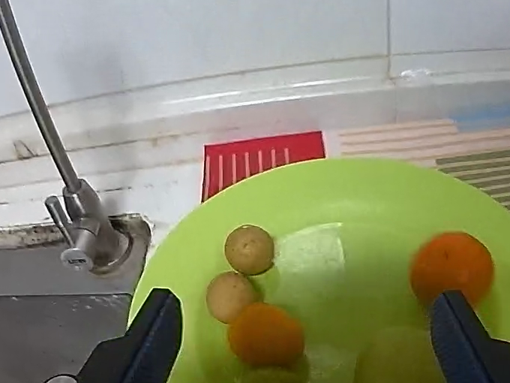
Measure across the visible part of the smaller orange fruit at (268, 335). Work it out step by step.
Real span ≈ 3.4 cm
Endpoints: (227, 334), (304, 336)
Apparent span = √((304 − 227)² + (336 − 334)²) = 77 px
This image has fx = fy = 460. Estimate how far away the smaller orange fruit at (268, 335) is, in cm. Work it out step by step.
Depth = focal length × real span / apparent span = 460 × 3.4 / 77 = 20.3 cm
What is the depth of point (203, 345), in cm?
21.4
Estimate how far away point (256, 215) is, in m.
0.280
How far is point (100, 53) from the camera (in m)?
0.311
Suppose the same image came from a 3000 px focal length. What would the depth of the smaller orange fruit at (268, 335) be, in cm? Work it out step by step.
Depth = focal length × real span / apparent span = 3000 × 3.4 / 77 = 132.5 cm
